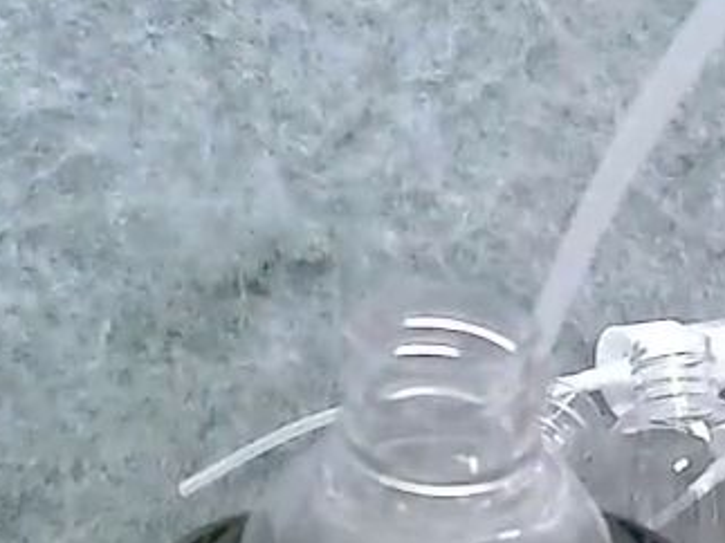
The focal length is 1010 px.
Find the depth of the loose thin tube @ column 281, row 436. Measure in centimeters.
~22 centimeters
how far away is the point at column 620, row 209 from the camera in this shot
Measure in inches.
~11 inches
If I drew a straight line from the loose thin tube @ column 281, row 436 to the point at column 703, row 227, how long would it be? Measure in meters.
~0.13 meters
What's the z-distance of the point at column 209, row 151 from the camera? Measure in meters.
~0.25 meters
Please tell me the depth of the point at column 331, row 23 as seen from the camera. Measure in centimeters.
~28 centimeters
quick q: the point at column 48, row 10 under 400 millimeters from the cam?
Yep
